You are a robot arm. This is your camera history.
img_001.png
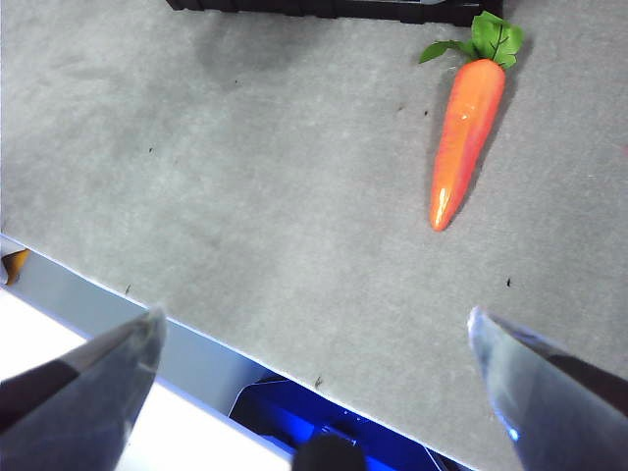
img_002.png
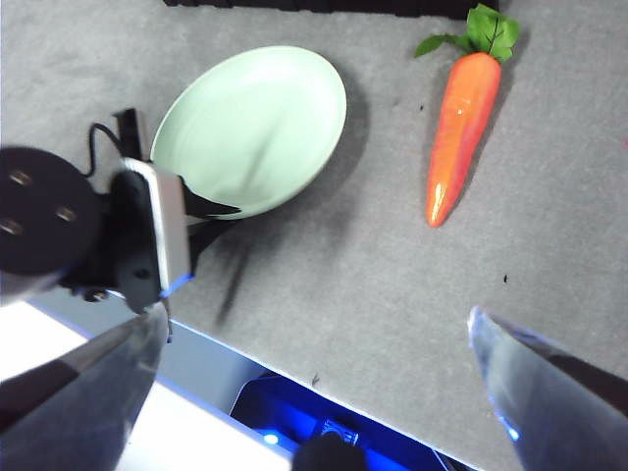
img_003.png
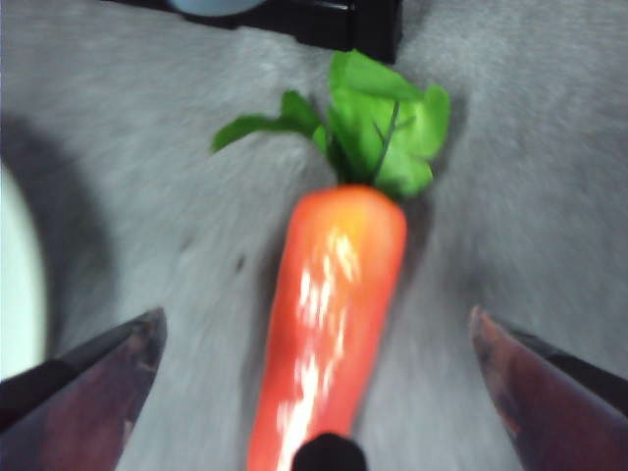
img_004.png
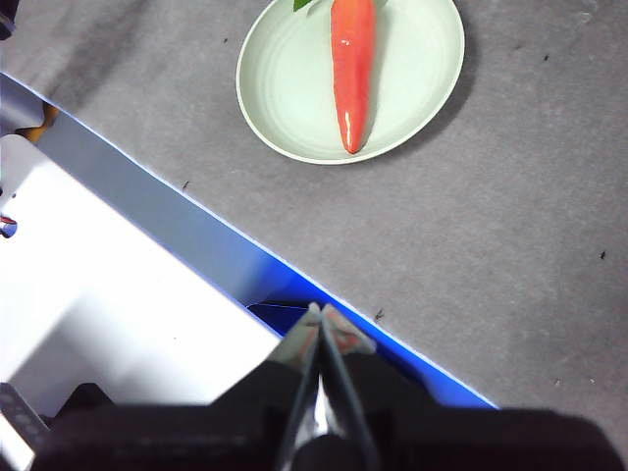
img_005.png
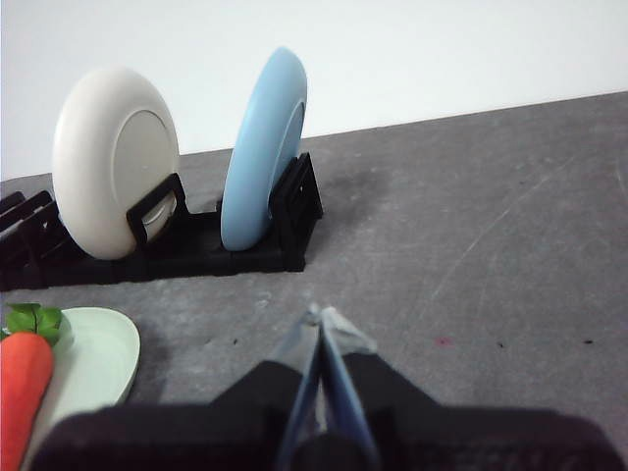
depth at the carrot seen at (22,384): 30.8 centimeters
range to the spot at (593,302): 30.7 centimeters
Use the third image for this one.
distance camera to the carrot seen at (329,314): 13.2 centimeters
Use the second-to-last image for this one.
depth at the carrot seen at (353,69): 36.3 centimeters
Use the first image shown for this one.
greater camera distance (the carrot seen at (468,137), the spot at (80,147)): the spot at (80,147)
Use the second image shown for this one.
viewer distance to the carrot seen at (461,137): 34.0 centimeters
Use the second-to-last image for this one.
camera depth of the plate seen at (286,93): 41.3 centimeters
